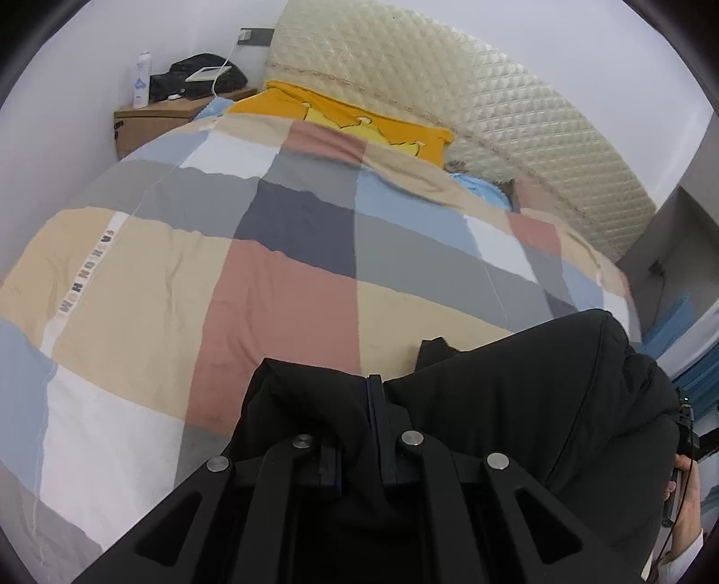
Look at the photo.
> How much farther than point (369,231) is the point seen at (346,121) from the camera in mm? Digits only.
148
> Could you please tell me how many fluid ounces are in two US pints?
Two US pints are equal to 32 US fluid ounces.
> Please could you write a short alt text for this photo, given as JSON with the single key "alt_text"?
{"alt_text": "A bed in a bedroom, seen past a black gripper and dark padded fabric in the foreground."}
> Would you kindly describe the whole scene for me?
This is a bedroom seen from just above the foot of a bed, with a bedside table in the far corner and pale walls around it. Black gripper parts and dark padded fabric fill the foreground. At the right edge, a person's hand is holding a dark device.
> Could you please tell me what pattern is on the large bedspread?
Multicoloured checks or colour blocks
